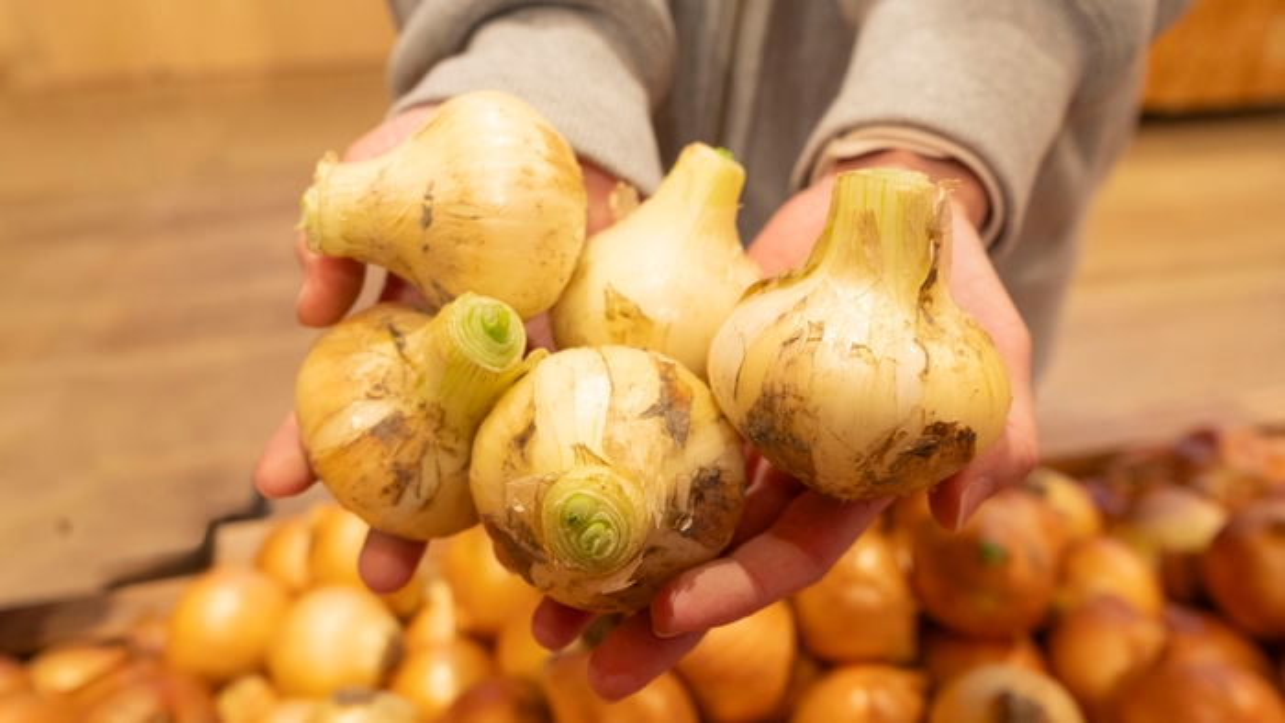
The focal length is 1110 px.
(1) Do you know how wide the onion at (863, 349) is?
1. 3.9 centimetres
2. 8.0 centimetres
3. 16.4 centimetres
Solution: 2
